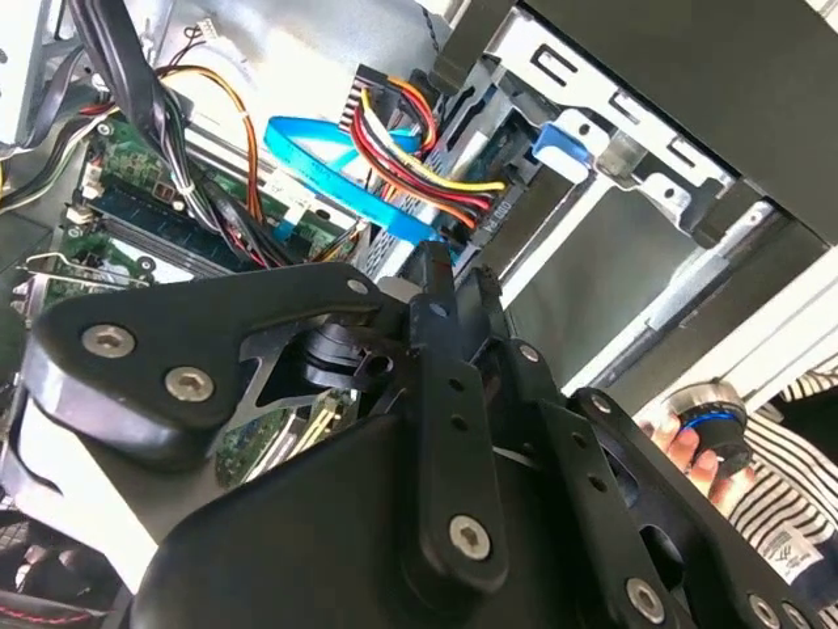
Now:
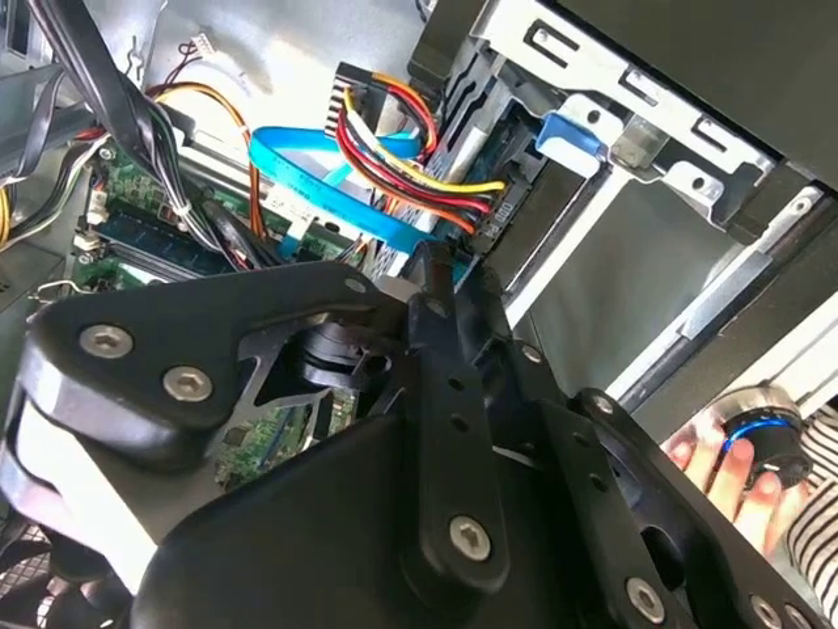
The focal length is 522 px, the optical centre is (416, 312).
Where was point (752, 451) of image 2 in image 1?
[697, 438]
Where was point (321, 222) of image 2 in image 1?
[313, 208]
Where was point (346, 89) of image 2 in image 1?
[364, 89]
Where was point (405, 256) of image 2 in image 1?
[405, 247]
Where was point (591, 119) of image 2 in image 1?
[581, 132]
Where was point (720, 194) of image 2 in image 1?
[688, 204]
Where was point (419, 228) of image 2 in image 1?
[422, 220]
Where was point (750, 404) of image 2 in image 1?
[702, 398]
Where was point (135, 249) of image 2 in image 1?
[129, 225]
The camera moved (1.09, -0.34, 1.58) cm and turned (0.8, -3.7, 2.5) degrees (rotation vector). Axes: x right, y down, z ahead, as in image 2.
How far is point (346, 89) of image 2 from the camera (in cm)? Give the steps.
Same point in image 1: (364, 89)
Lens distortion: small
Corrected for the turn = (364, 89) rotated by (-0.8, 3.7, -2.5) degrees = (389, 100)
Shift in x = 389 - 346 = 43 px
Pixels from centre = 389 - 416 = -27 px
Depth = (focal length · move right - pixels from centre · move ahead) / shift = (522 · 1.09 - (-27) · 1.58) / 43 = (568.98 - (-42.66)) / 43 = 611.64 / 43 = 14.2 cm
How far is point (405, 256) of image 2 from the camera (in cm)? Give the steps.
Same point in image 1: (405, 247)
Lens distortion: small
Corrected for the turn = (405, 247) rotated by (-0.8, 3.7, -2.5) degrees = (436, 254)
Shift in x = 436 - 405 = 31 px
Pixels from centre = 436 - 416 = 20 px
Depth = (focal length · move right - pixels from centre · move ahead) / shift = (522 · 1.09 - 20 · 1.58) / 31 = (568.98 - 31.6) / 31 = 537.38 / 31 = 17.3 cm
